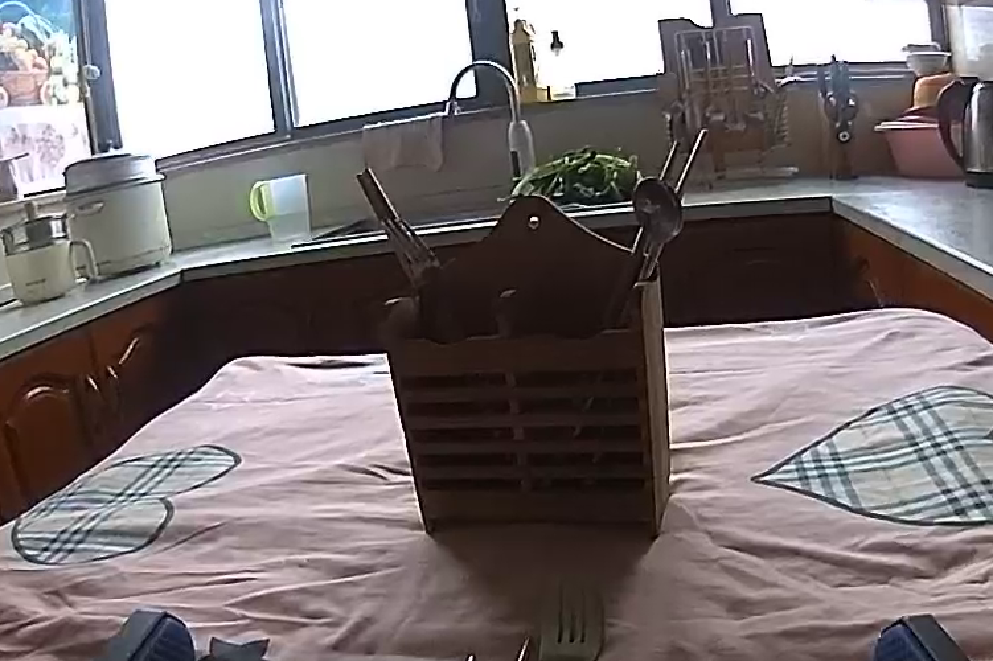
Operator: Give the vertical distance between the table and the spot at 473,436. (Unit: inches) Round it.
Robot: It's 2 inches up.
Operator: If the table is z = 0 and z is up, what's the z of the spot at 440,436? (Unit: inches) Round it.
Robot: It's 2 inches up.
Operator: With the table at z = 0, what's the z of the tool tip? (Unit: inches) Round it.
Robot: I'd estimate 6 inches.
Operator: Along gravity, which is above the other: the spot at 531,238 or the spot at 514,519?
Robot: The spot at 531,238 is higher.
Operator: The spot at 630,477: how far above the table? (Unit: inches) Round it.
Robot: It's 1 inch up.
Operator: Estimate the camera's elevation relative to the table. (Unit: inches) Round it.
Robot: It's 9 inches up.
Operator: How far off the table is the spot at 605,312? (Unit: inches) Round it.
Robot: It's 4 inches up.
